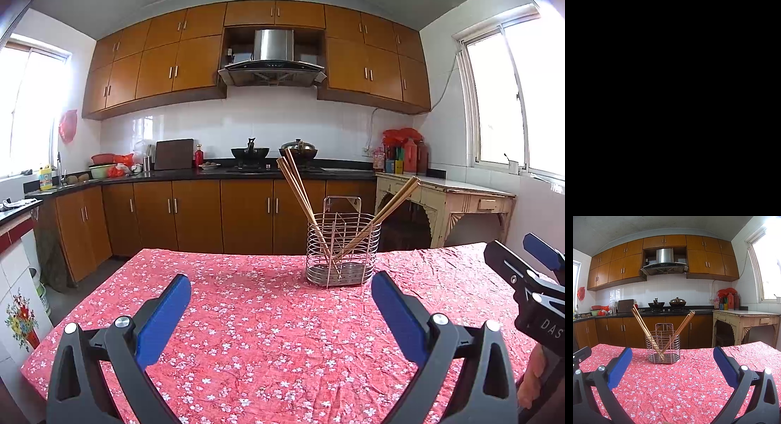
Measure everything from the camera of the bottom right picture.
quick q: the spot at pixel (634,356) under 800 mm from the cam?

Yes.

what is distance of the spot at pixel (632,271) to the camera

159.0 cm.

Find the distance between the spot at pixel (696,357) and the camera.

44.7 cm.

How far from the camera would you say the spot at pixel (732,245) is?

149.8 cm.

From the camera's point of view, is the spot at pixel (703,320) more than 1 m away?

Yes.

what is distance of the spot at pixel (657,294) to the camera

202.0 cm.

